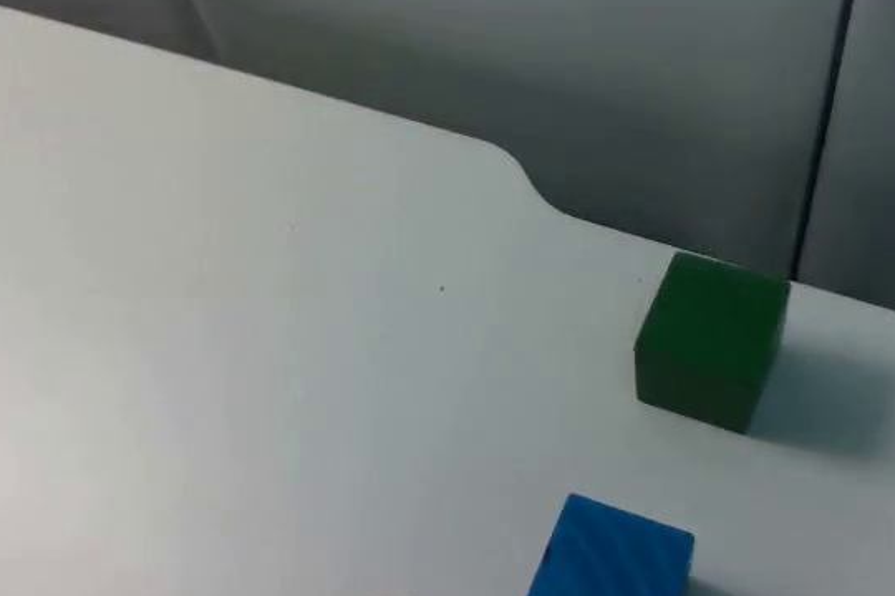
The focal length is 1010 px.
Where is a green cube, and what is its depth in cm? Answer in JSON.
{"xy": [708, 338], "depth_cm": 41.0}
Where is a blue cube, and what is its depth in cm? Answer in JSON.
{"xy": [609, 585], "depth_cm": 36.3}
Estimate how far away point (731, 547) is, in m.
0.42
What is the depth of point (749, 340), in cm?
40.6
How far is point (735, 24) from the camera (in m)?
0.46
